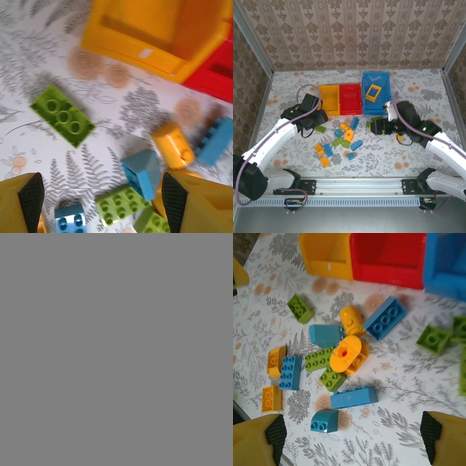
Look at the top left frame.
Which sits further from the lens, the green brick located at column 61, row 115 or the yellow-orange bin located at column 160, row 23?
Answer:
yellow-orange bin
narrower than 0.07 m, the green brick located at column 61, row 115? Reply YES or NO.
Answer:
YES
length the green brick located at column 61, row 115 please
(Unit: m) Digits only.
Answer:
0.063
